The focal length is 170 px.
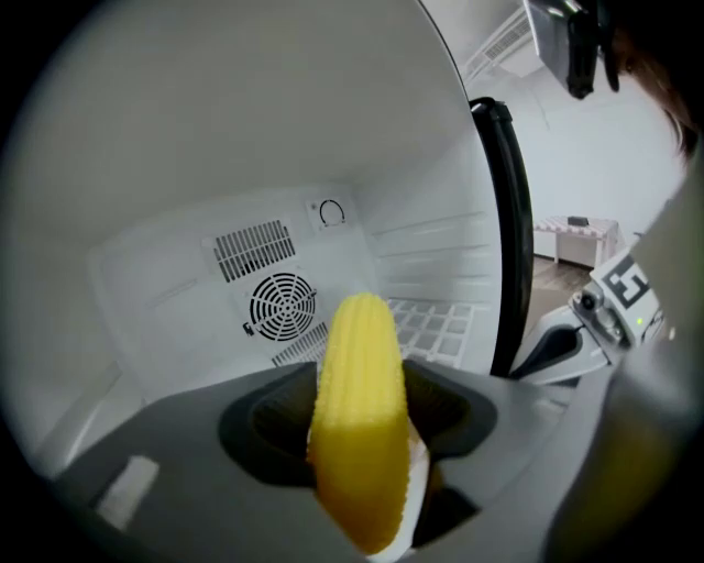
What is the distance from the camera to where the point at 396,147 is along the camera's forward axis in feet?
0.56

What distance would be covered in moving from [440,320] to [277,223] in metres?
0.25

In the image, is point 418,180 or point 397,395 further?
point 418,180

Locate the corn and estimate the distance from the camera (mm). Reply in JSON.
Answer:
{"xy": [359, 407], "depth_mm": 69}

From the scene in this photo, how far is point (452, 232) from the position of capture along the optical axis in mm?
197

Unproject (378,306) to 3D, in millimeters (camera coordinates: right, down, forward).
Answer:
(17, 18, 112)

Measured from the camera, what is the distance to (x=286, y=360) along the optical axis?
198 mm

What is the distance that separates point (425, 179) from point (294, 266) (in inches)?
8.22

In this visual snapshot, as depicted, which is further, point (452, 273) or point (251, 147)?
point (452, 273)

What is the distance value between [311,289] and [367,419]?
0.604ft

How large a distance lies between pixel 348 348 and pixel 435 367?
0.05m

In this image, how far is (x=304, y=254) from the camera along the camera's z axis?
0.727 feet

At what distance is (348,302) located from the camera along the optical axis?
11.3 cm

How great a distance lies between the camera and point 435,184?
0.606 ft

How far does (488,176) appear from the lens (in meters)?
0.14

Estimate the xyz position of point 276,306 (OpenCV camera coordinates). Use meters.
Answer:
(-0.096, 0.033, 0.193)

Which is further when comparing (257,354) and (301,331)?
(301,331)

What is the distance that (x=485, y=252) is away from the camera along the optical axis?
0.585 ft
